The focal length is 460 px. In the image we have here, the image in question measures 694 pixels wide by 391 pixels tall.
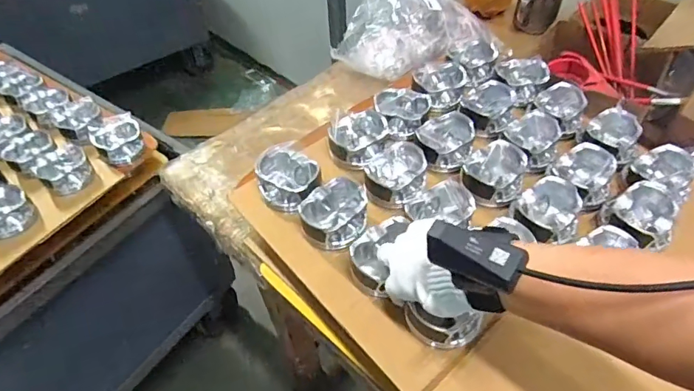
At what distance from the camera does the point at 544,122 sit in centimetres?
63.6

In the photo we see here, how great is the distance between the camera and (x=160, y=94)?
218.3 cm

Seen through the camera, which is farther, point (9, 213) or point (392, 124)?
point (9, 213)

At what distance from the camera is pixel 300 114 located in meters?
0.80

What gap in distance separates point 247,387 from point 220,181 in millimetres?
776

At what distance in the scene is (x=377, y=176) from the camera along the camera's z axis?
0.58 meters

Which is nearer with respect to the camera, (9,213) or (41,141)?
(9,213)

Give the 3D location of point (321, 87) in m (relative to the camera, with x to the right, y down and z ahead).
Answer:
(-0.048, -0.206, 0.874)

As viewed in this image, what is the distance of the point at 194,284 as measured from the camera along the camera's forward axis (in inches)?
47.42

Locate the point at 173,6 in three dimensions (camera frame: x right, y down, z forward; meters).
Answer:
(-0.752, -0.824, 2.004)

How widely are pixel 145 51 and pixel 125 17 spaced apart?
0.524 feet

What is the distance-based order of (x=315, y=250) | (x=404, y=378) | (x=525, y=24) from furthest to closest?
(x=525, y=24) > (x=315, y=250) > (x=404, y=378)

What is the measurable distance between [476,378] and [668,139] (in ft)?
1.82

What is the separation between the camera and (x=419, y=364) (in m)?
0.47

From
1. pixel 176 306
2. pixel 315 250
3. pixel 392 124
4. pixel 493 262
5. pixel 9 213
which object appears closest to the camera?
pixel 493 262

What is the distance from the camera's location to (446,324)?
18.03 inches

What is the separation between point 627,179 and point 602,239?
13.3 centimetres

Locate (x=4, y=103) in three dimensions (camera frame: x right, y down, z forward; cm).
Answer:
(-68.9, -18.7, 94.3)

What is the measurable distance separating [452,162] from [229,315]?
92.1 centimetres

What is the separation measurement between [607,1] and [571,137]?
313 millimetres

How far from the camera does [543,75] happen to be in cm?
69.8

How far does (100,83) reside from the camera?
80.65 inches
